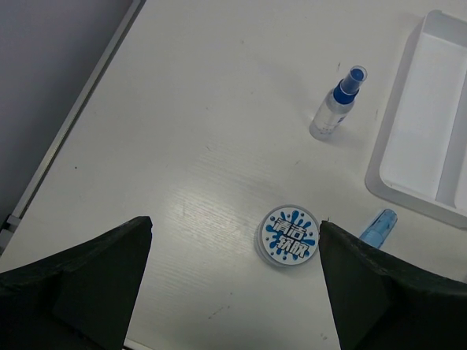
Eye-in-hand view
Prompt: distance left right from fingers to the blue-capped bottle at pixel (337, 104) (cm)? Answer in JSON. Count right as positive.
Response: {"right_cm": 10.2}

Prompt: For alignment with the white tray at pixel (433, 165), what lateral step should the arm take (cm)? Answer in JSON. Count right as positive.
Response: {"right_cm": 25.3}

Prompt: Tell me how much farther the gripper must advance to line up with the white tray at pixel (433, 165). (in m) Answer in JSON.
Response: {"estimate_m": 0.206}

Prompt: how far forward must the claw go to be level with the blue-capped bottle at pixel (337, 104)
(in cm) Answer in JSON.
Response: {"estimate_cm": 19.8}

